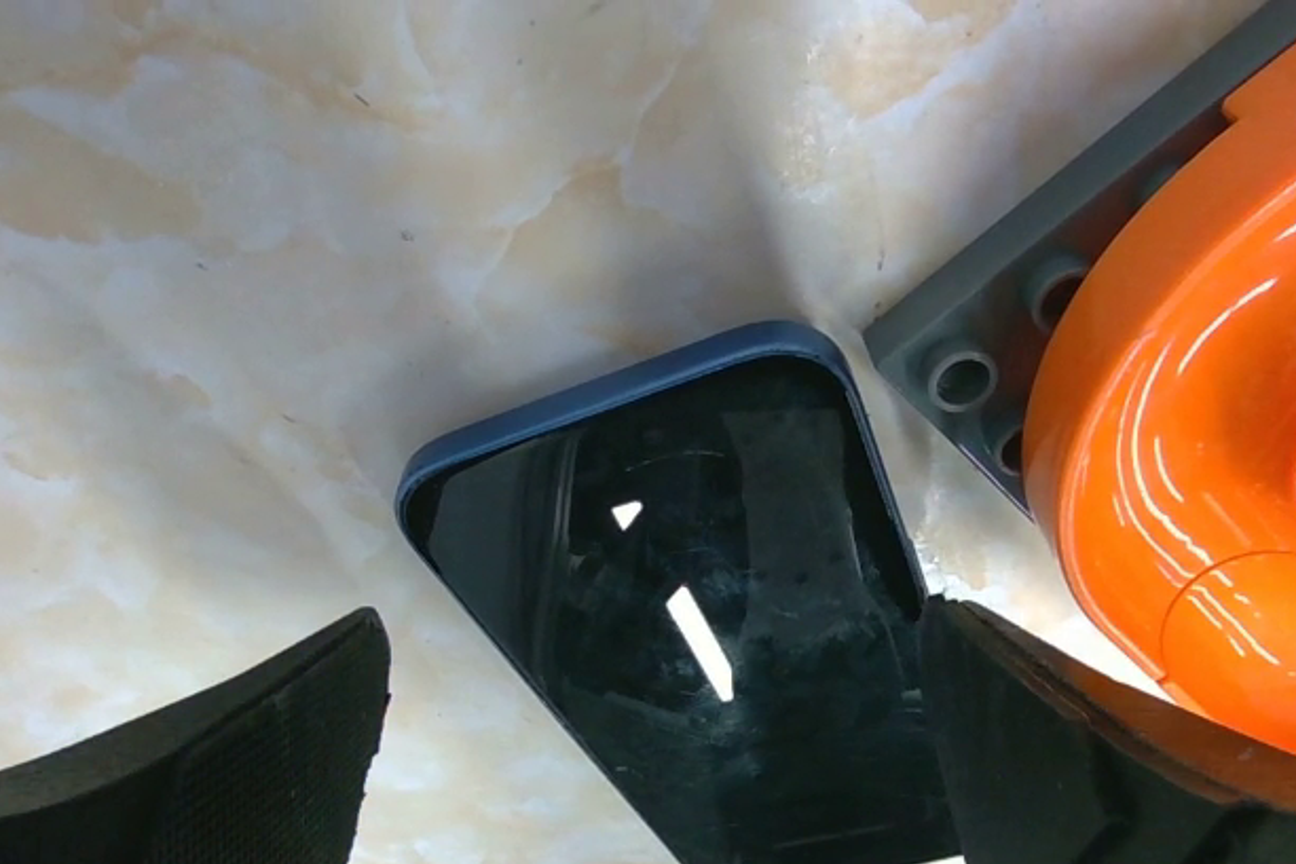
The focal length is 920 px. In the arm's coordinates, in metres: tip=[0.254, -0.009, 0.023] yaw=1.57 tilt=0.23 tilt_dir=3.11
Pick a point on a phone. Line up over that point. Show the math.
Phone: at (654, 527)
Where the gripper would land: (665, 594)
Gap right in the image ≈ -0.002 m
Gap up in the image ≈ 0.015 m
Image right, in the arm's axes = (cos(yaw), sin(yaw)) = (cos(1.57), sin(1.57)) = (0.001, 1.000)
Image up, in the arm's axes = (-sin(yaw), cos(yaw)) = (-1.000, 0.001)
Move = gap right × image right + gap up × image up = -0.002 × (0.001, 1.000) + 0.015 × (-1.000, 0.001) = (-0.015, -0.002) m
Target = tip + move = (0.254, -0.009) + (-0.015, -0.002) = (0.239, -0.011) m
Distance to move = √((-0.015)² + (-0.002)²) = 0.015 m
Lined up already (within 0.02 m)? 0.015 < 0.02, so yes
